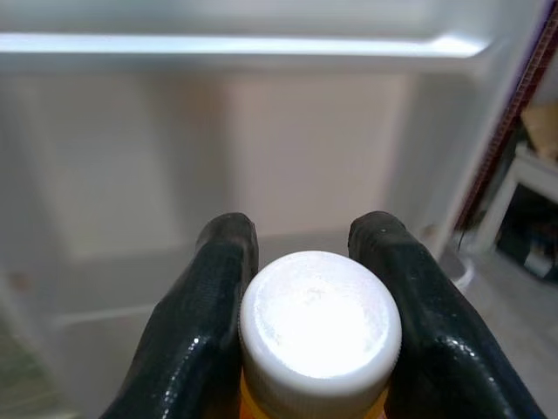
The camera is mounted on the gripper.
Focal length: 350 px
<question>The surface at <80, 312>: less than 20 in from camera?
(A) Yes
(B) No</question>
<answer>A</answer>
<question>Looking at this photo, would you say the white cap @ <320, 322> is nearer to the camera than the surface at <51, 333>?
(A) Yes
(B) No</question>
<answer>A</answer>
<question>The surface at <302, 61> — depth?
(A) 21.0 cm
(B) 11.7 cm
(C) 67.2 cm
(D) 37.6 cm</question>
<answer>A</answer>
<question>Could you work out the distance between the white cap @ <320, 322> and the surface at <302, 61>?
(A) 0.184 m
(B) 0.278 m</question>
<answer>A</answer>
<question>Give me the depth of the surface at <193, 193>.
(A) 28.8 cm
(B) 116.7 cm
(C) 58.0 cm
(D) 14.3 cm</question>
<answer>A</answer>
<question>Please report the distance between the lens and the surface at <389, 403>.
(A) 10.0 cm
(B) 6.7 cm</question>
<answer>B</answer>
